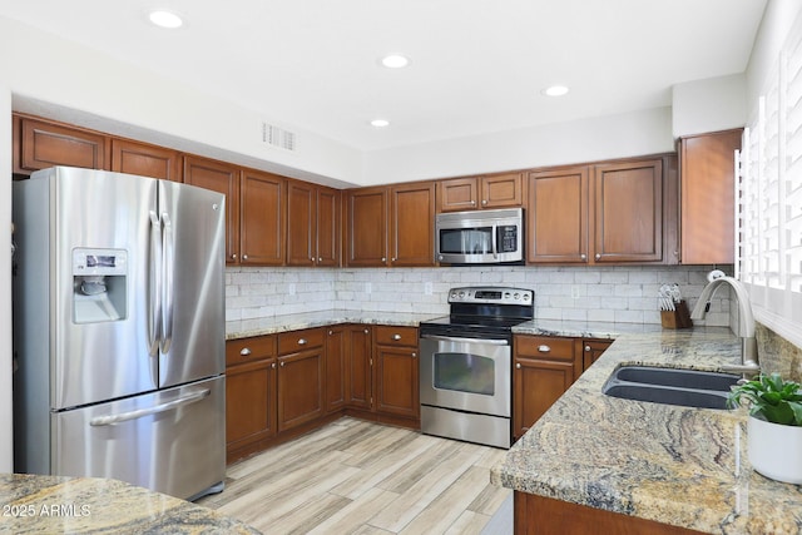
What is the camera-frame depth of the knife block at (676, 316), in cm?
335.1
